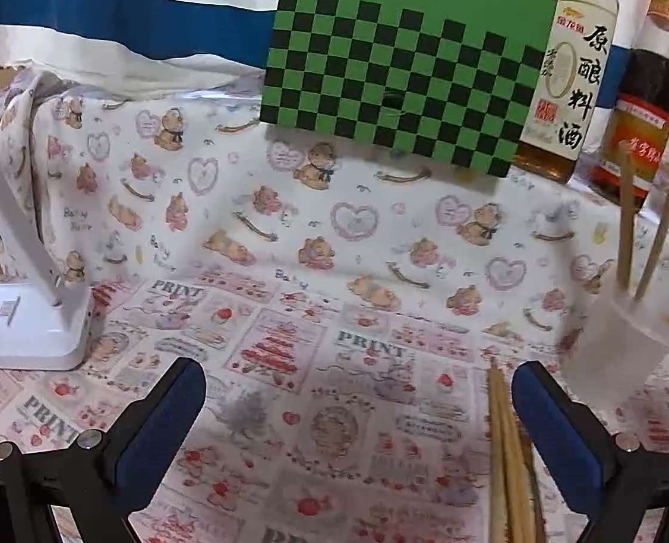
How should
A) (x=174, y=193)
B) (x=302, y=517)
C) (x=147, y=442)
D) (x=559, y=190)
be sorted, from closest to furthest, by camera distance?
1. (x=147, y=442)
2. (x=302, y=517)
3. (x=559, y=190)
4. (x=174, y=193)

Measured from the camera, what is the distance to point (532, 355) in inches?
11.42

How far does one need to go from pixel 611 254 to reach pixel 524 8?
0.212 metres

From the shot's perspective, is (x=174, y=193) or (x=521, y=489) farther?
(x=174, y=193)

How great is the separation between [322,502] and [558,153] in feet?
0.979

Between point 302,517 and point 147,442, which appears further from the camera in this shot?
point 302,517

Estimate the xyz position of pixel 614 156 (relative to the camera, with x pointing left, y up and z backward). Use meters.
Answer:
(-0.250, 0.101, -0.244)

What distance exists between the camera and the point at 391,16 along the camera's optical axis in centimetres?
17.7

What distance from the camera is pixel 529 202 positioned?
0.799 feet

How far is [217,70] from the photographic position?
0.940 feet

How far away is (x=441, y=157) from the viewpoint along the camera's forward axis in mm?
222

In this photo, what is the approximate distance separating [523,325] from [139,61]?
421 millimetres

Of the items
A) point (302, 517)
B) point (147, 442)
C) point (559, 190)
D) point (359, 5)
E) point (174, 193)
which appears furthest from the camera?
point (174, 193)

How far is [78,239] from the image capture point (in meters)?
0.325

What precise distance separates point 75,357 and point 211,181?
0.561 ft

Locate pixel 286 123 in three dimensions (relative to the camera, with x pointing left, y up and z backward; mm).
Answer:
(33, 98, -228)

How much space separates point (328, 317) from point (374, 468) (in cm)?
13.7

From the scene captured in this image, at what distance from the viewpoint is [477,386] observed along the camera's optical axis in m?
0.251

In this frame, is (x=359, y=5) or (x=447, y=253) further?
(x=447, y=253)

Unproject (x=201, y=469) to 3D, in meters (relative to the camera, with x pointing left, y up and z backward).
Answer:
(0.071, -0.105, -0.164)

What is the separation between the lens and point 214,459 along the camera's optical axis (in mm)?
171

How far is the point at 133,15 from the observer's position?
22.4 cm

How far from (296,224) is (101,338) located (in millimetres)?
180
